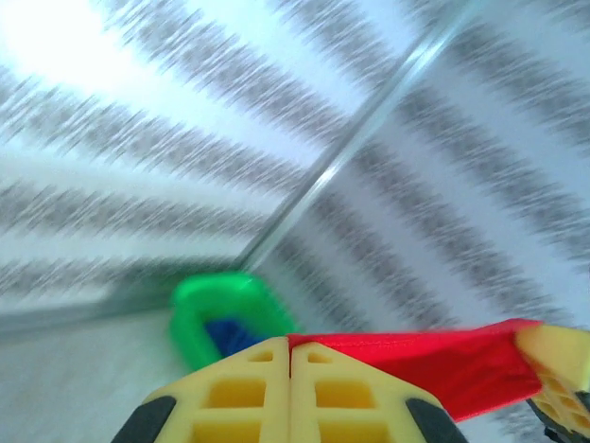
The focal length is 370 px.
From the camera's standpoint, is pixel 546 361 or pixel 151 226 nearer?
pixel 546 361

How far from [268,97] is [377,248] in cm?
36.6

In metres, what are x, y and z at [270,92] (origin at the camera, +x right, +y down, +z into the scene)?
(-0.037, -0.195, 0.562)

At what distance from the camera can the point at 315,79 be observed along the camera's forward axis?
604mm

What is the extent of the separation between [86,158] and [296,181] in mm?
436

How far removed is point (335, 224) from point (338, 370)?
0.730 m

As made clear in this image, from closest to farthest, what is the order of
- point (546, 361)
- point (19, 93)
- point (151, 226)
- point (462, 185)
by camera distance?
1. point (546, 361)
2. point (19, 93)
3. point (151, 226)
4. point (462, 185)

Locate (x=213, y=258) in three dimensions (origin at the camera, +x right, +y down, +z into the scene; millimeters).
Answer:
(-182, 83, 825)

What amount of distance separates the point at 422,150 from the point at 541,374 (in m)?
0.562

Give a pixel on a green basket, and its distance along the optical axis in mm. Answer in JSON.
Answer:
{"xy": [217, 286], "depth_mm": 780}

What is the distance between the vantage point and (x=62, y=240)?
1.698ft

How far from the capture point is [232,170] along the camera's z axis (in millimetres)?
643

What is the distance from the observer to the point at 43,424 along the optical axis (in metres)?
0.466

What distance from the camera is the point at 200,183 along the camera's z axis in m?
0.614

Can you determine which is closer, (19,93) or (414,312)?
(19,93)

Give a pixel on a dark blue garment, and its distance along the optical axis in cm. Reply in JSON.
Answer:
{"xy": [229, 335], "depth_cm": 71.3}

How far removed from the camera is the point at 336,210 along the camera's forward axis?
31.46 inches

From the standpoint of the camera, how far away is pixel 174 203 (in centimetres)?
61.2

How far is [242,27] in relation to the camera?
1.489 ft
